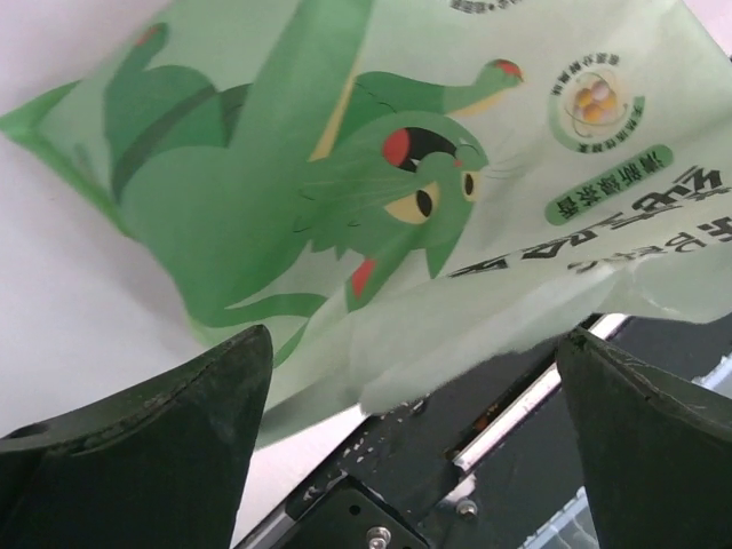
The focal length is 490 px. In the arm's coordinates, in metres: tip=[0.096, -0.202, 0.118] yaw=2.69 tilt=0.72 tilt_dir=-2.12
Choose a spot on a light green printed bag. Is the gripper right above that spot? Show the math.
Light green printed bag: at (411, 177)
Spot straight below the gripper: (413, 334)
Offset right in the picture ≈ 0.006 m
Offset up in the picture ≈ 0.050 m
Picture right, in the arm's axes = (cos(yaw), sin(yaw)) = (cos(2.69), sin(2.69)) = (-0.900, 0.436)
Picture up, in the arm's axes = (-sin(yaw), cos(yaw)) = (-0.436, -0.900)
Move = offset right · picture right + offset up · picture up = 0.006 · (-0.900, 0.436) + 0.050 · (-0.436, -0.900) = (-0.027, -0.042) m
New position = tip + move = (0.096, -0.202) + (-0.027, -0.042) = (0.069, -0.244) m
Length of the move = √((-0.027)² + (-0.042)²) = 0.050 m
Lined up (within 0.02 m)? 0.050 ≥ 0.02, so no
